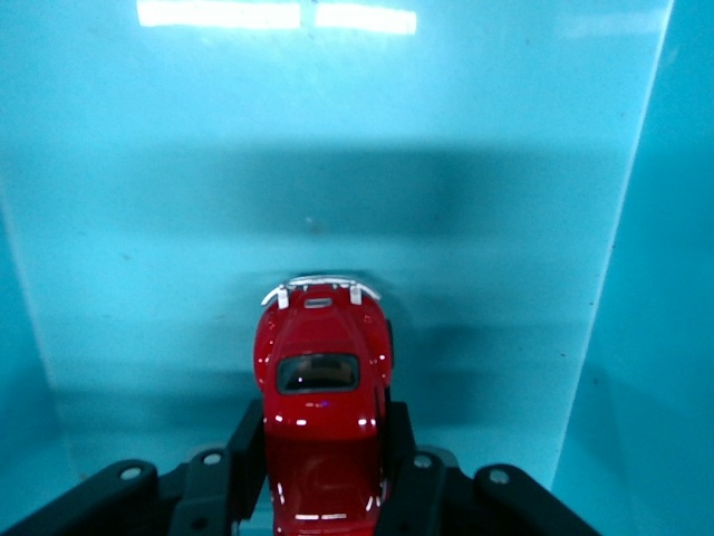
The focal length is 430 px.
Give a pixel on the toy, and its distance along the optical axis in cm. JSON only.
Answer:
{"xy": [321, 369], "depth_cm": 12.7}

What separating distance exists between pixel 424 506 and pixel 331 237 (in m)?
0.09

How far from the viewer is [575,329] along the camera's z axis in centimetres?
17.0

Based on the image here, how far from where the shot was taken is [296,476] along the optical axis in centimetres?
12.3

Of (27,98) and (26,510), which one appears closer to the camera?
(27,98)

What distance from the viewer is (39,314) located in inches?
6.39

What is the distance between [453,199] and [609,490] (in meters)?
0.12

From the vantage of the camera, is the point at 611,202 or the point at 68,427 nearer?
the point at 611,202

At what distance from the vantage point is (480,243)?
0.16 metres

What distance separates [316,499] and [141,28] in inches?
5.87

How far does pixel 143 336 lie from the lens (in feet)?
0.55

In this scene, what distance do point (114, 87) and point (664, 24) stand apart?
0.566 ft

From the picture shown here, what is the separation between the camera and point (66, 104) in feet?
0.45

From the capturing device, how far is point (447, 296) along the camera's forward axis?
0.16 metres

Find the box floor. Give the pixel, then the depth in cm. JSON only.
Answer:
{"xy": [446, 169], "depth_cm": 14.7}

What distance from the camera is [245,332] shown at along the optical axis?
0.550 feet

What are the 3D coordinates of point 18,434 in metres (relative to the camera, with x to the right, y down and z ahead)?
(-0.129, 0.062, 0.162)

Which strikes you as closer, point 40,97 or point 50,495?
point 40,97

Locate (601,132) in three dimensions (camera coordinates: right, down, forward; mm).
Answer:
(81, -46, 143)
